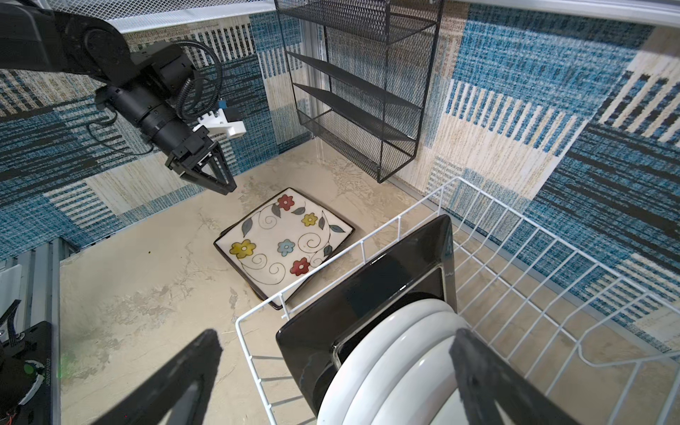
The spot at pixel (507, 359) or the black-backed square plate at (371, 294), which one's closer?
The black-backed square plate at (371, 294).
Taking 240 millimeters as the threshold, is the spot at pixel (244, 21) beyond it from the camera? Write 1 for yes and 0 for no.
1
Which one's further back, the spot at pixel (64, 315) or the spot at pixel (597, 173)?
The spot at pixel (64, 315).
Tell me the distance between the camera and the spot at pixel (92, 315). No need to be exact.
429 millimeters.
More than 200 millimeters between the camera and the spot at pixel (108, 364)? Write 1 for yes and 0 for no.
1
